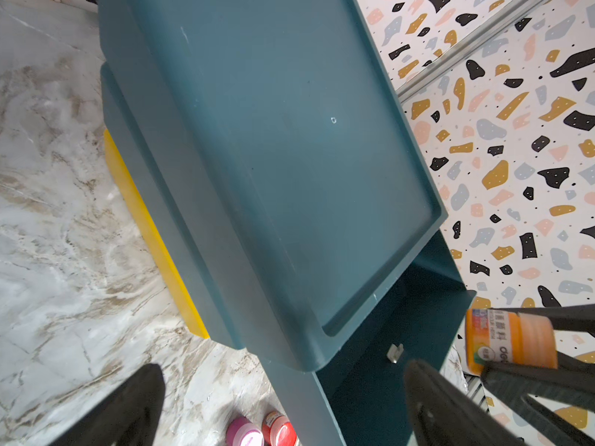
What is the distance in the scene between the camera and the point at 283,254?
11.0 centimetres

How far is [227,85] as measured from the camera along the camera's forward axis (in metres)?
0.118

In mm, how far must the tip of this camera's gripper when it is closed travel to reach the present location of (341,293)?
52

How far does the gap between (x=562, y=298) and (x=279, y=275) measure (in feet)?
2.302

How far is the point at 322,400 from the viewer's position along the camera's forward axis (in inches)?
4.74

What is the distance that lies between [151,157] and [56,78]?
0.221 meters

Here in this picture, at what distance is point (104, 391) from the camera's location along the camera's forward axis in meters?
0.221

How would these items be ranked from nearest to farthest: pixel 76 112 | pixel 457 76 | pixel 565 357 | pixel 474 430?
1. pixel 474 430
2. pixel 565 357
3. pixel 76 112
4. pixel 457 76

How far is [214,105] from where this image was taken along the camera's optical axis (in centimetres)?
10.7

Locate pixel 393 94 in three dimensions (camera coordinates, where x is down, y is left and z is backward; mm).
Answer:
(-95, -75, -205)

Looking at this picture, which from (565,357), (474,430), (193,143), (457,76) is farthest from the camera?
(457,76)

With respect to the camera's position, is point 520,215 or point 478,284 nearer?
point 520,215

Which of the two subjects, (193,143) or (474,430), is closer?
(474,430)

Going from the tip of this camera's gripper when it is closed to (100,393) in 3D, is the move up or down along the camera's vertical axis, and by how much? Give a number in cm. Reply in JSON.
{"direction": "down", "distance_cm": 9.7}

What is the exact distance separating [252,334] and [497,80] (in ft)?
2.376

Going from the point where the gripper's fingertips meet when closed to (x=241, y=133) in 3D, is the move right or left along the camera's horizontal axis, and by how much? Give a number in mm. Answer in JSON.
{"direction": "left", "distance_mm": 22}

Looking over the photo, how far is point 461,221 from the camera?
66.0 cm

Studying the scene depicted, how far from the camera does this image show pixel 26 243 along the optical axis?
8.41 inches

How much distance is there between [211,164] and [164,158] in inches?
1.90

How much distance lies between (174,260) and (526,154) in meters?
0.701

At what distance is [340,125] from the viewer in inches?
6.53

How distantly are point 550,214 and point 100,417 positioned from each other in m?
0.742

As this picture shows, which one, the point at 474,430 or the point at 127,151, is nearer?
the point at 474,430

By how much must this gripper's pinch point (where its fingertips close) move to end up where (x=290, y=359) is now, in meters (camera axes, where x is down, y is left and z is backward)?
(0.006, -0.002, -0.020)

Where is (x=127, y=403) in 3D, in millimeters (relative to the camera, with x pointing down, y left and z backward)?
(50, 50, -69)

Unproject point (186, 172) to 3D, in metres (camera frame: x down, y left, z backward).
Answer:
(-0.023, 0.055, -0.120)

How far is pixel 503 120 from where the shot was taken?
57.8cm
